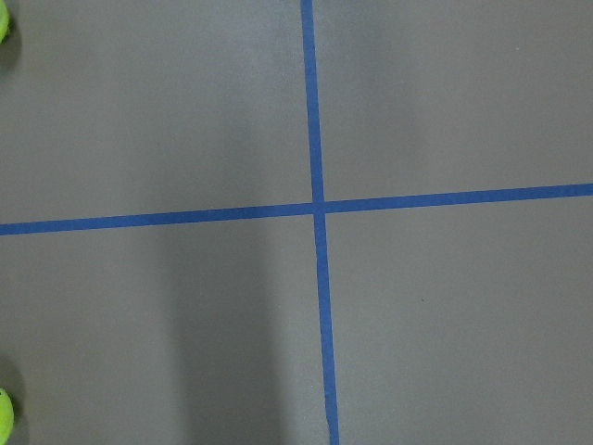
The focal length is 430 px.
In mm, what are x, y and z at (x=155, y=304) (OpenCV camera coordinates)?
(-125, 74, 378)

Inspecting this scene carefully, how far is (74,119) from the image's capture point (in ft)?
1.254

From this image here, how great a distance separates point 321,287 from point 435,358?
0.373 feet

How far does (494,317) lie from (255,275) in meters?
0.207

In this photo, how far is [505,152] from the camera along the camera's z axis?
1.190ft

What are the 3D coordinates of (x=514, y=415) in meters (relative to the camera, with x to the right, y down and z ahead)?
(0.185, 0.165, 0.361)

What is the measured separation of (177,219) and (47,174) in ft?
0.411

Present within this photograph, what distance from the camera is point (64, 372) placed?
0.380m

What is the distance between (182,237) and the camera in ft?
1.236

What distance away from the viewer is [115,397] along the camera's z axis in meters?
0.378

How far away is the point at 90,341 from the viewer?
38.0 cm

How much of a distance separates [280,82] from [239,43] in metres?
0.050

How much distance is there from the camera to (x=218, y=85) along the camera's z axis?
37.6 centimetres

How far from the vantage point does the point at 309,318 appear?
371 millimetres

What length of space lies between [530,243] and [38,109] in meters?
0.447

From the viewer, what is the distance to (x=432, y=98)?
36.6 centimetres

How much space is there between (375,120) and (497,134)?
10.3cm

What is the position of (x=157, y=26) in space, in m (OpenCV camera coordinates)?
(-0.123, -0.173, 0.379)
